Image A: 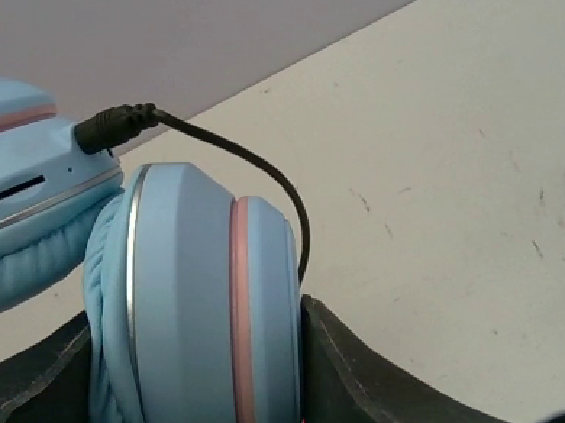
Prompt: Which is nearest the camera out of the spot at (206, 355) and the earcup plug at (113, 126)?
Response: The spot at (206, 355)

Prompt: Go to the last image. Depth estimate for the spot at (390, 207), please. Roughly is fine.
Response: Approximately 45 cm

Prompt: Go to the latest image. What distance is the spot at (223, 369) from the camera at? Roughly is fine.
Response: Approximately 11 cm

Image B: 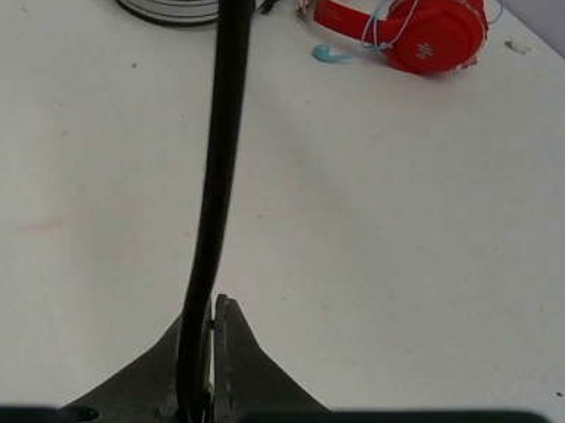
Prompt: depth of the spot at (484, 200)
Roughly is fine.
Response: Approximately 47 cm

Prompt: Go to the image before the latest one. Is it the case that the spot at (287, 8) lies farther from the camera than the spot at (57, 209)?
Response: Yes

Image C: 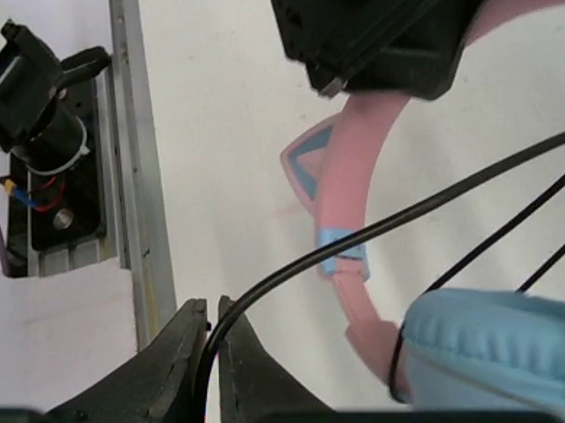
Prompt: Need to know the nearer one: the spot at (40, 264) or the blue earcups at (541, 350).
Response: The blue earcups at (541, 350)

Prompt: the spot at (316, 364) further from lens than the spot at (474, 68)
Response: No

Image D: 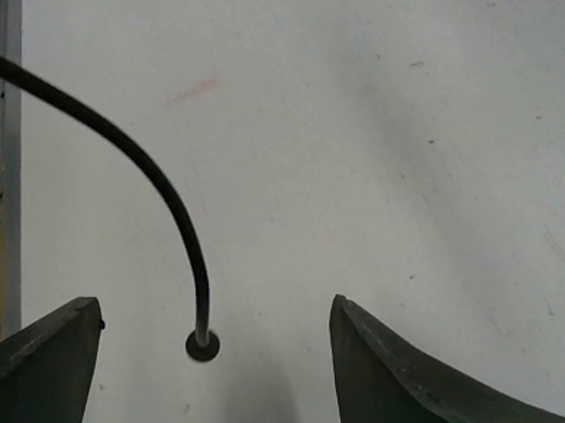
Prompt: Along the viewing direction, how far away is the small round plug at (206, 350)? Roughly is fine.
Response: Approximately 21 cm

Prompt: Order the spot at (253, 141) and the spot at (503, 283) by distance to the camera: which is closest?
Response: The spot at (503, 283)

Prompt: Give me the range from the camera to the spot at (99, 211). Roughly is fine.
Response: Approximately 26 cm

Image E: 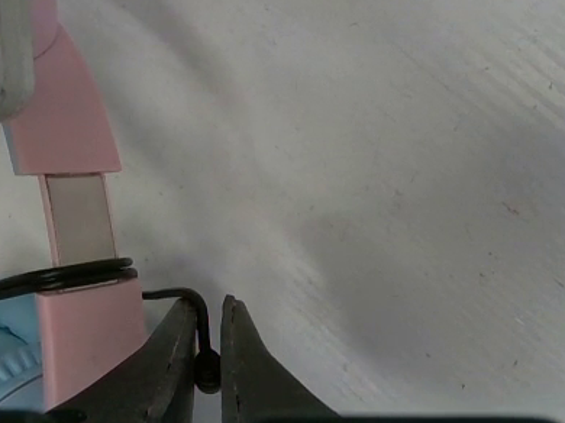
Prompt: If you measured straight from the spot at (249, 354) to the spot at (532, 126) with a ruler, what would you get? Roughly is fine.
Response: Approximately 11 cm

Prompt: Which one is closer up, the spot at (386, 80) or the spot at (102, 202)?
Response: The spot at (102, 202)

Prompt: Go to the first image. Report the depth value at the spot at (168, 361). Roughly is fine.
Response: Approximately 11 cm

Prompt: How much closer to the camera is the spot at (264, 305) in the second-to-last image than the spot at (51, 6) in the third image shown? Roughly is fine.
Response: 43 cm

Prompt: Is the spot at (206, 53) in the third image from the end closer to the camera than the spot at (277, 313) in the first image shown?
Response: No

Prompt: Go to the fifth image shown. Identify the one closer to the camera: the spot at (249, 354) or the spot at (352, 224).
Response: The spot at (249, 354)

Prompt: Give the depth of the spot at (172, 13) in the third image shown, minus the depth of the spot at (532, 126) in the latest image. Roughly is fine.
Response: 42 cm

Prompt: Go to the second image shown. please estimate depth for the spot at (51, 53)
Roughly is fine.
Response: Approximately 47 cm

